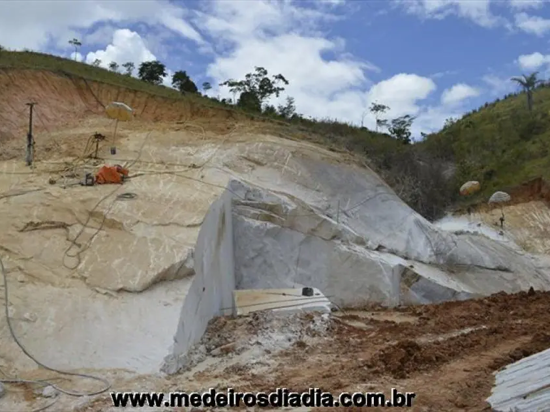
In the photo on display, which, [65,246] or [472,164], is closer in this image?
[65,246]

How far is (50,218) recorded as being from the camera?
7.56 meters

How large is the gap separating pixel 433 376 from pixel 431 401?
83 cm

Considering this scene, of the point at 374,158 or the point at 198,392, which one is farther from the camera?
the point at 374,158

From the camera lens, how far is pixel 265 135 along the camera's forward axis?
1373cm

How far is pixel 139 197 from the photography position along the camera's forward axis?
8.35 metres

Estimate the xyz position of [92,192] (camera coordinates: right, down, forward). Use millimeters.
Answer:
(-2786, -204, 8454)

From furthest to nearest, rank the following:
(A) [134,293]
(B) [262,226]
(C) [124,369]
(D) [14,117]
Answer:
(D) [14,117], (B) [262,226], (A) [134,293], (C) [124,369]

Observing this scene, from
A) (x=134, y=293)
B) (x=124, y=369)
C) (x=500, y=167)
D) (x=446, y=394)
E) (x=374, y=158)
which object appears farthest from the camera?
(x=500, y=167)

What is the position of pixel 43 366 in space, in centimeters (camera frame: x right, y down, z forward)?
(-223, 155, 534)

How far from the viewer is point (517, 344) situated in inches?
234

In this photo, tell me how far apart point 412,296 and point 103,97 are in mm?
11581

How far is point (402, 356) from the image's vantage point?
5.69m

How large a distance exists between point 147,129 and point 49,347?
28.1ft

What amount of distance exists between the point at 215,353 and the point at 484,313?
4.73 metres

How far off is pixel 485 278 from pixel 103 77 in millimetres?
13825

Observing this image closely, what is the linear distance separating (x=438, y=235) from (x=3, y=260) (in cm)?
1006

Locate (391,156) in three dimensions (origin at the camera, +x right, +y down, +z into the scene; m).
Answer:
(3.99, -1.72, 19.32)

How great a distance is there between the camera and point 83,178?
916 cm

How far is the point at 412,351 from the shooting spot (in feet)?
19.4

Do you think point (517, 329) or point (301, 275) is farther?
point (301, 275)

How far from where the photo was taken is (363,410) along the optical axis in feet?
13.9

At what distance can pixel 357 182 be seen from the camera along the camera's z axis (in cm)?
1323
